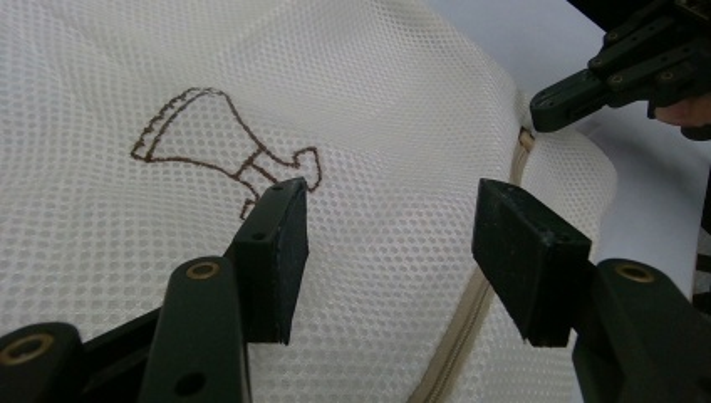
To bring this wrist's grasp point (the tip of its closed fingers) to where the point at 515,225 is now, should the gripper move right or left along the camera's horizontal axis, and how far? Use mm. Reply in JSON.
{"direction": "right", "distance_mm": 27}

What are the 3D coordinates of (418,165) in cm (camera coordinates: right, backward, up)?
(3.4, -19.9, 2.0)

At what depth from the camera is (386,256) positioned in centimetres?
15.7

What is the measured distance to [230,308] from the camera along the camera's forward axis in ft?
0.203

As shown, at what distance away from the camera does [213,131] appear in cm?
15.7

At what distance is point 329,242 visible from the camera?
0.500 ft

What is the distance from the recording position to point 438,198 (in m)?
0.180

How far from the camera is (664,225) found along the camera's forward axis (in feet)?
0.864

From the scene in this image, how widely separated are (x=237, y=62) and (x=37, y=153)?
98 mm

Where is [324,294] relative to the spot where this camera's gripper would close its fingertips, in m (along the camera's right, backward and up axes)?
(-0.021, -0.020, -0.032)

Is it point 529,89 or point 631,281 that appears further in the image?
point 529,89

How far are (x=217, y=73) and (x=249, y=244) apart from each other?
14.4 cm

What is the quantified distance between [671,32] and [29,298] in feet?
1.072

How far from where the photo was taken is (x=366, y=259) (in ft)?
0.505

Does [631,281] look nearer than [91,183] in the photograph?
Yes

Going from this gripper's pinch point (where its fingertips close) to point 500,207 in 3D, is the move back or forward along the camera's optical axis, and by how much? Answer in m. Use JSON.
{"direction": "back", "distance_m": 0.021}

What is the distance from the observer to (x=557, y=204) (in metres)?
0.235

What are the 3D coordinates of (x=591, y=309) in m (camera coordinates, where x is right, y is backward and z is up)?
(0.045, -0.070, -0.021)

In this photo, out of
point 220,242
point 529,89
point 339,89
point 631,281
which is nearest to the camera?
point 631,281

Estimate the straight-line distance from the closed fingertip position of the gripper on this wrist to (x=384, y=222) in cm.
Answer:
5.4

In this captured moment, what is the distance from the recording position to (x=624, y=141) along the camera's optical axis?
29.0 centimetres

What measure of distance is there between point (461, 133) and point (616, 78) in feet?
0.312

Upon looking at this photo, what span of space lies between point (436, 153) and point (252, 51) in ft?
0.390

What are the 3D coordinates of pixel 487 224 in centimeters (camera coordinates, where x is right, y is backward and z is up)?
(3.5, -9.7, -0.6)

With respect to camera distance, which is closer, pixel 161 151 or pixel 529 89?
pixel 161 151

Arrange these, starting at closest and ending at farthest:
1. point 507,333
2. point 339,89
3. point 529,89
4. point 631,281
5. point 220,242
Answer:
point 631,281 → point 220,242 → point 507,333 → point 339,89 → point 529,89

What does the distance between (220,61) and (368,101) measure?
83 millimetres
